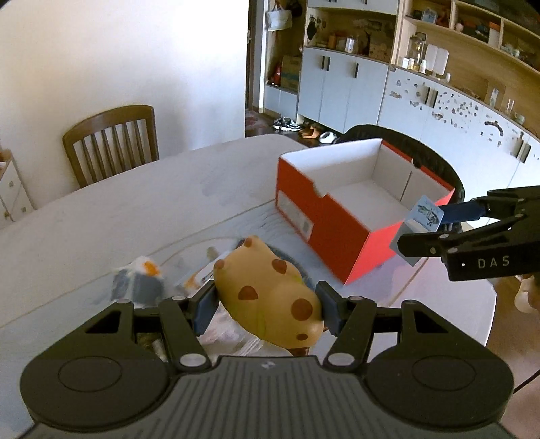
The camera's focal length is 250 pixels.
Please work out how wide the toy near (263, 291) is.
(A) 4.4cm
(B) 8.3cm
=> A
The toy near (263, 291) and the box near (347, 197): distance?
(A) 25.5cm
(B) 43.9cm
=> B
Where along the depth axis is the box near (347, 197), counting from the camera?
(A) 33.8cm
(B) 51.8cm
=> B
